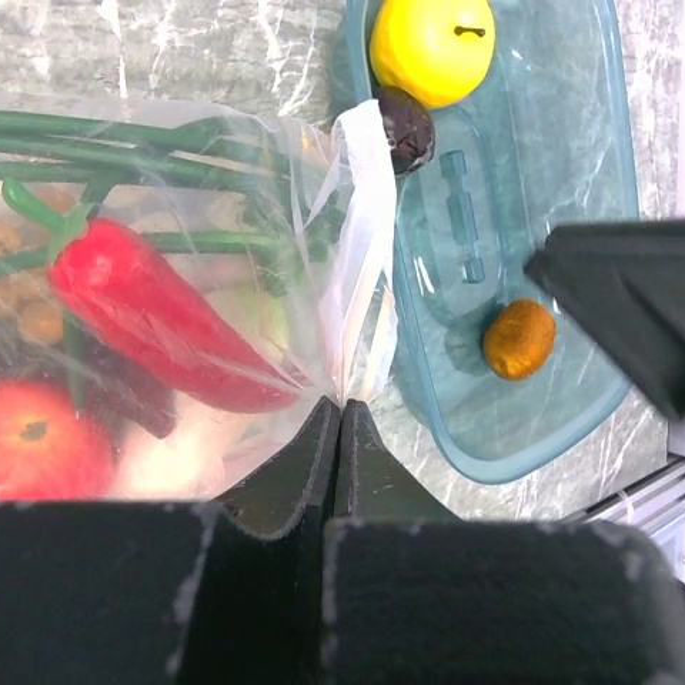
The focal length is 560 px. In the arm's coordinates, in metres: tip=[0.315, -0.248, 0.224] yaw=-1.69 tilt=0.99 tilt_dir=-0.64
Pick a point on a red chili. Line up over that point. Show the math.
Red chili: at (150, 311)
Spot straight below the gripper: (153, 359)
Error right in the picture ≈ -0.001 m
Error up in the picture ≈ 0.025 m
Picture right, in the arm's axes = (cos(yaw), sin(yaw)) = (cos(-1.69), sin(-1.69)) = (-0.119, -0.993)
Picture up, in the arm's axes = (-sin(yaw), cos(yaw)) = (0.993, -0.119)
Move = error right * picture right + error up * picture up = -0.001 * (-0.119, -0.993) + 0.025 * (0.993, -0.119) = (0.025, -0.002) m
Target = tip + move = (0.315, -0.248) + (0.025, -0.002) = (0.340, -0.250) m
Distance to move = sqrt(0.025^2 + (-0.002)^2) = 0.025 m
Lined up before the move (within 0.02 m)? 0.025 >= 0.02, so no
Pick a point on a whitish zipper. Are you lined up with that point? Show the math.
Whitish zipper: at (368, 214)
Spot straight below the gripper: (153, 359)
Error right in the picture ≈ 0.009 m
Error up in the picture ≈ 0.053 m
Picture right, in the arm's axes = (cos(yaw), sin(yaw)) = (cos(-1.69), sin(-1.69)) = (-0.119, -0.993)
Picture up, in the arm's axes = (-sin(yaw), cos(yaw)) = (0.993, -0.119)
Move = error right * picture right + error up * picture up = 0.009 * (-0.119, -0.993) + 0.053 * (0.993, -0.119) = (0.052, -0.015) m
Target = tip + move = (0.315, -0.248) + (0.052, -0.015) = (0.367, -0.263) m
Distance to move = sqrt(0.052^2 + (-0.015)^2) = 0.054 m
Lined up (within 0.02 m)? 0.054 >= 0.02, so no
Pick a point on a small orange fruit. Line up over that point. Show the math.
Small orange fruit: at (520, 340)
Spot straight below the gripper: (153, 359)
Error right in the picture ≈ 0.277 m
Error up in the picture ≈ 0.004 m
Picture right, in the arm's axes = (cos(yaw), sin(yaw)) = (cos(-1.69), sin(-1.69)) = (-0.119, -0.993)
Picture up, in the arm's axes = (-sin(yaw), cos(yaw)) = (0.993, -0.119)
Move = error right * picture right + error up * picture up = 0.277 * (-0.119, -0.993) + 0.004 * (0.993, -0.119) = (-0.029, -0.276) m
Target = tip + move = (0.315, -0.248) + (-0.029, -0.276) = (0.286, -0.524) m
Distance to move = sqrt((-0.029)^2 + (-0.276)^2) = 0.278 m
Lined up before the move (within 0.02 m)? 0.278 >= 0.02, so no
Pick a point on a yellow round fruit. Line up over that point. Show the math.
Yellow round fruit: at (433, 43)
Spot straight below the gripper: (153, 359)
Error right in the picture ≈ 0.155 m
Error up in the picture ≈ 0.190 m
Picture right, in the arm's axes = (cos(yaw), sin(yaw)) = (cos(-1.69), sin(-1.69)) = (-0.119, -0.993)
Picture up, in the arm's axes = (-sin(yaw), cos(yaw)) = (0.993, -0.119)
Move = error right * picture right + error up * picture up = 0.155 * (-0.119, -0.993) + 0.190 * (0.993, -0.119) = (0.170, -0.177) m
Target = tip + move = (0.315, -0.248) + (0.170, -0.177) = (0.485, -0.425) m
Distance to move = sqrt(0.170^2 + (-0.177)^2) = 0.245 m
Lined up before the move (within 0.02 m)? 0.245 >= 0.02, so no
